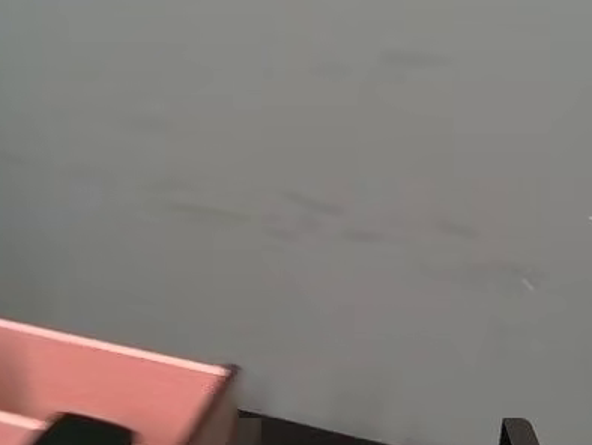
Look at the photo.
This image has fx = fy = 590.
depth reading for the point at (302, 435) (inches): 18
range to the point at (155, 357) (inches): 12
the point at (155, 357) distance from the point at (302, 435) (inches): 8
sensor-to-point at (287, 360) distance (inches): 19
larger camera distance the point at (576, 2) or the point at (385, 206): point at (385, 206)
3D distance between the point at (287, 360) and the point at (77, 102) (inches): 10
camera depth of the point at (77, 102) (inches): 17
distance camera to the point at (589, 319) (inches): 16
